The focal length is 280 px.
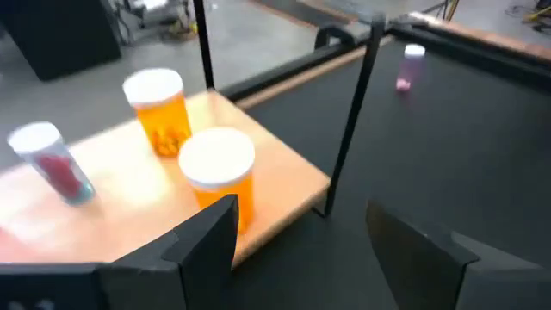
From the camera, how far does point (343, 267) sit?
237 millimetres

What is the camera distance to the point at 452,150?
13.37 inches

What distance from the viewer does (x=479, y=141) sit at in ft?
1.15

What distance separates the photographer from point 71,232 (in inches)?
8.10

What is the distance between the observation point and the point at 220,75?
2.10 m

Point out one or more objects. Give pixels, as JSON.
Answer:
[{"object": "red-filled clear bottle", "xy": [52, 159]}]

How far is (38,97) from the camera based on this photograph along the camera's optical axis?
1926mm

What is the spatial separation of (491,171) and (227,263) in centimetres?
34.4

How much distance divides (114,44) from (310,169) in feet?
8.26

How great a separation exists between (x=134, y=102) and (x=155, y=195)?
2.99 inches

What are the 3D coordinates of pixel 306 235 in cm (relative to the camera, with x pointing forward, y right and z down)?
(25.9, 2.7, 7.2)

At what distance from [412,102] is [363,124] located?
0.10m

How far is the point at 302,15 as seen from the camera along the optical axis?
9.571ft

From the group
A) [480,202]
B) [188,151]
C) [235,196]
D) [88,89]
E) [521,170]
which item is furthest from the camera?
[88,89]

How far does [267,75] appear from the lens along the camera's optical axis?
1.405 ft

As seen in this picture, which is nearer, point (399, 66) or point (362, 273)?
point (362, 273)

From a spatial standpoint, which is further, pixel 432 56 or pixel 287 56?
pixel 287 56

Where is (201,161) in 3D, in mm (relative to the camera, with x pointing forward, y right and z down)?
(168, -46, 2)
